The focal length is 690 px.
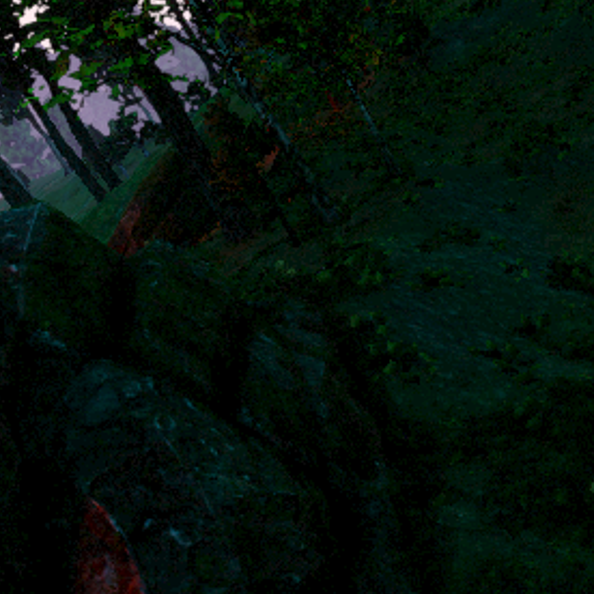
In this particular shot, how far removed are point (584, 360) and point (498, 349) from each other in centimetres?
123

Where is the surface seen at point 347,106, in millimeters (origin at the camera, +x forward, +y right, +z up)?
(27710, 2113, 7984)

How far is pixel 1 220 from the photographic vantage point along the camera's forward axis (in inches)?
313

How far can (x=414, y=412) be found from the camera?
8889 mm

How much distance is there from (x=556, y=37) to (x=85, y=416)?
2302 cm

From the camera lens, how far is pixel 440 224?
14.4 metres

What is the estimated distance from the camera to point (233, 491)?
5.80m

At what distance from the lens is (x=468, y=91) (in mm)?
25302

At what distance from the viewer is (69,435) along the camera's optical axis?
20.5 ft

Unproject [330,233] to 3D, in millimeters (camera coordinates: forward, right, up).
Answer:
(15067, 767, 1462)

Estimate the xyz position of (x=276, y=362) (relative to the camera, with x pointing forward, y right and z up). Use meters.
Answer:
(7.93, -0.18, -0.63)

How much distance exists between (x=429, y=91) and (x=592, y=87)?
314 inches

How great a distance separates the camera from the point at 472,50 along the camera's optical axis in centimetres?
2695

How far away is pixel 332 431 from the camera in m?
7.45

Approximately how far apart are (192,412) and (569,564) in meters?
3.44

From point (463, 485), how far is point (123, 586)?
3.70 meters

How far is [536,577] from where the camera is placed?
20.1 feet

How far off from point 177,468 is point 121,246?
20958mm
